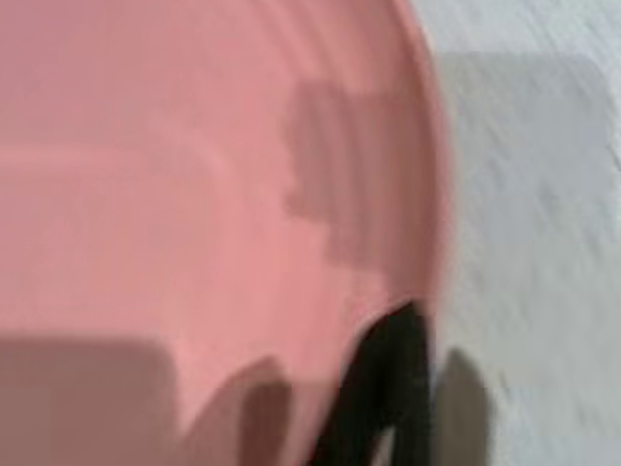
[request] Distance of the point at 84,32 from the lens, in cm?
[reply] Approximately 22.8 centimeters.
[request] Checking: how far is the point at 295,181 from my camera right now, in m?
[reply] About 0.218 meters from the camera.
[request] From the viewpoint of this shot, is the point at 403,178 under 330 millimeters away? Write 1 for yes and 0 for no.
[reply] 1
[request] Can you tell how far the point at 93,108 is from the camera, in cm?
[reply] It's about 22.3 centimeters away.
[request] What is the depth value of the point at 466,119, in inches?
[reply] Looks like 9.1 inches.
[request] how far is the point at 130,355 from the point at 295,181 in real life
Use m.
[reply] Close to 0.049 meters.
